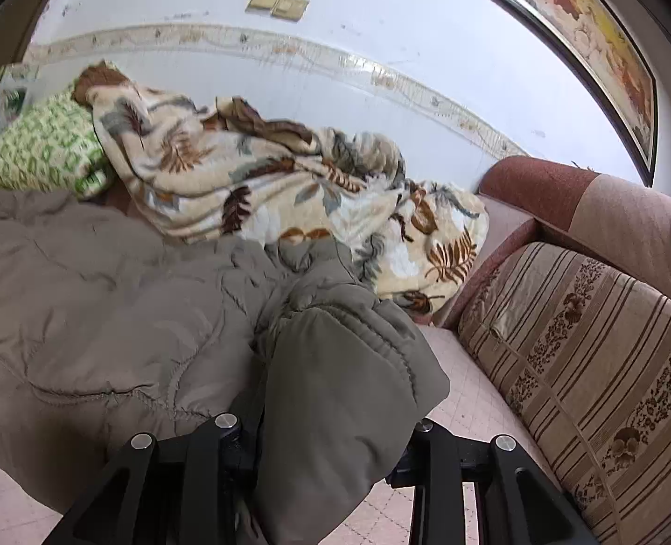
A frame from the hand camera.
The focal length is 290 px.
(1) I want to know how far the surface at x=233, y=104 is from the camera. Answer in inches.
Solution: Its depth is about 22.6 in.
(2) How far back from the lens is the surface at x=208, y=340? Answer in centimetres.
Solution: Maybe 14.2 cm.
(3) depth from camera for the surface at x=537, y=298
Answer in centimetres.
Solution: The camera is 47.7 cm from the surface at x=537, y=298.
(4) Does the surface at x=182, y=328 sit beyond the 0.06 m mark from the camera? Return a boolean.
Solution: true
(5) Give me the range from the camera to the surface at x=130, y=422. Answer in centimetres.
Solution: Maybe 9.1 cm.
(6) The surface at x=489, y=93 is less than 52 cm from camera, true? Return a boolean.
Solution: false
